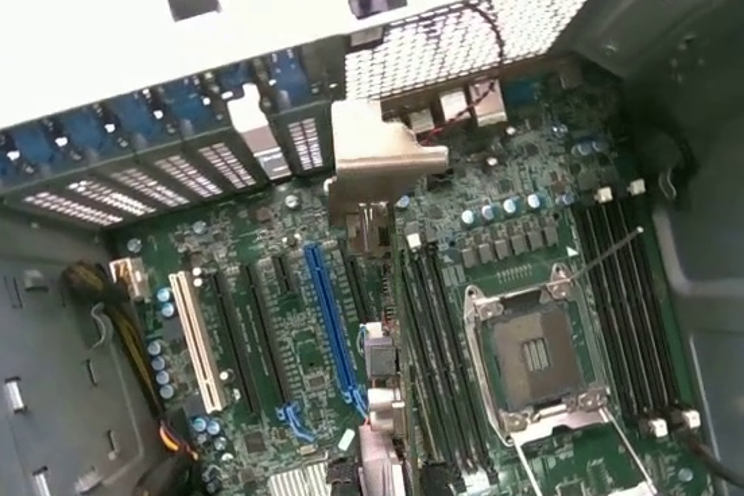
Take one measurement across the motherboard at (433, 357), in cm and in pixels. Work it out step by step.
True span ≈ 31.0 cm
Endpoints: (184, 424), (666, 295)
Span in pixels = √((666 - 184)² + (424 - 295)²) = 499 px
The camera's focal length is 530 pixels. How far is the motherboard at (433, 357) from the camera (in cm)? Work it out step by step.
Depth = focal length × true span / span in pixels = 530 × 31.0 / 499 = 32.9 cm
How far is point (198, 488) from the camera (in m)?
0.31
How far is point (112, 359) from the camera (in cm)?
29.8
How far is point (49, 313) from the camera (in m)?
0.25
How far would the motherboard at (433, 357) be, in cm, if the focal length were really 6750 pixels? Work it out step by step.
Depth = focal length × true span / span in pixels = 6750 × 31.0 / 499 = 419.3 cm
